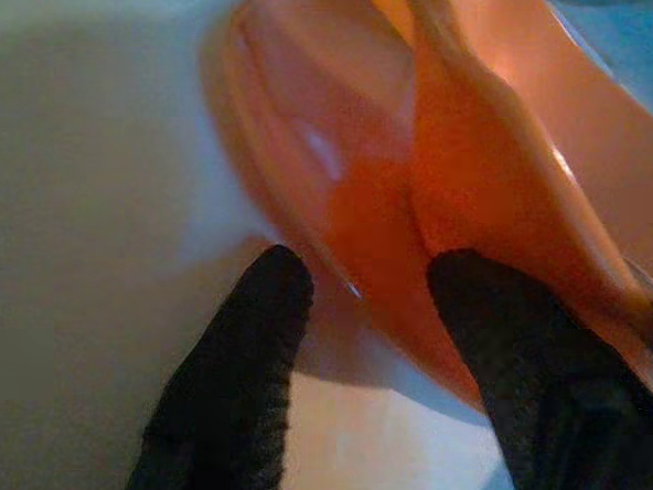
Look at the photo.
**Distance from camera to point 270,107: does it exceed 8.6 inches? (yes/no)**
no

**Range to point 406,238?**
5.1 inches

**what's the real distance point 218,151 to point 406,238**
2.3 inches

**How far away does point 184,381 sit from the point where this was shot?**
2.6 inches

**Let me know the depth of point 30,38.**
4.3 inches

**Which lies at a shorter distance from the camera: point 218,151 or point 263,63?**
point 218,151

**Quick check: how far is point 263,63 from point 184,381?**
4.3 inches

